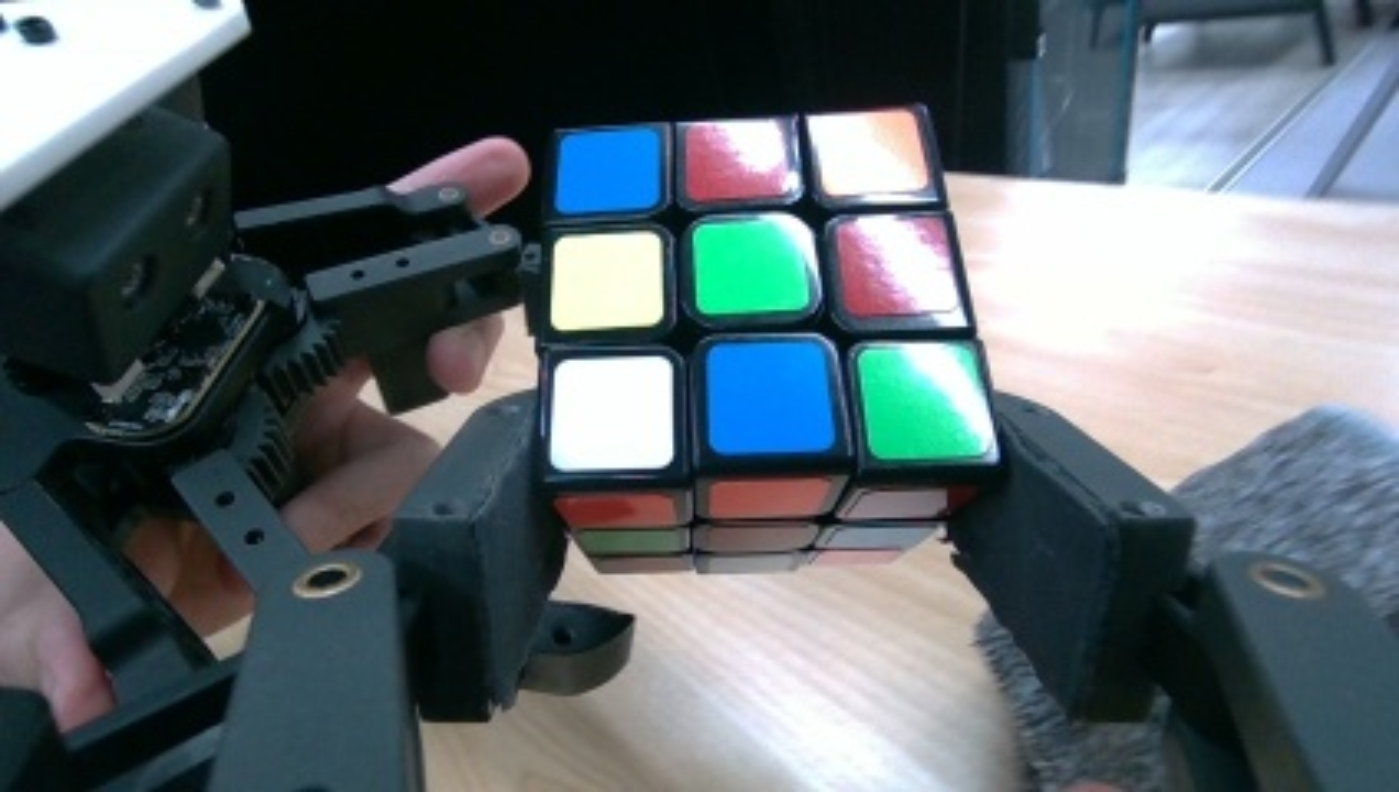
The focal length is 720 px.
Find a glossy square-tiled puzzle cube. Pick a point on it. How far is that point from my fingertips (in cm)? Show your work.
Where the fingertips would meet: at (754, 437), depth: about 11.2 cm
Glossy square-tiled puzzle cube: at (770, 427), depth: about 8.1 cm
Ahead = object depth - fingertip depth = 8.1 - 11.2 = -3.1 cm
Right of the fingertips: about -0.1 cm
Down from the fingertips: about -0.3 cm
Total distance = sqrt(ahead^2 + right^2 + down^2) = sqrt((-3.1)^2 + (-0.1)^2 + (-0.3)^2) = 3.1 cm
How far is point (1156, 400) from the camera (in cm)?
28.1
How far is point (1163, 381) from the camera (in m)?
0.29
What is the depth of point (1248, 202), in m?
0.40
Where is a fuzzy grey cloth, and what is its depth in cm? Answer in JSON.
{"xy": [1295, 499], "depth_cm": 14.5}
